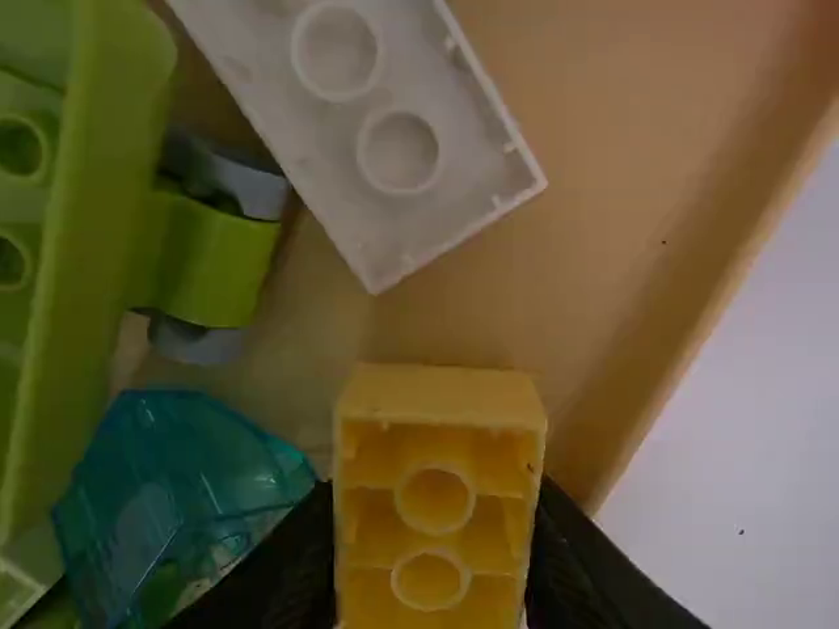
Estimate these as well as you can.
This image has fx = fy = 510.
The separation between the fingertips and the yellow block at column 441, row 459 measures 2 cm.
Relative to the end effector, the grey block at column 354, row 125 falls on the left.
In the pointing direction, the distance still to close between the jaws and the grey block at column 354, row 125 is 1 cm.
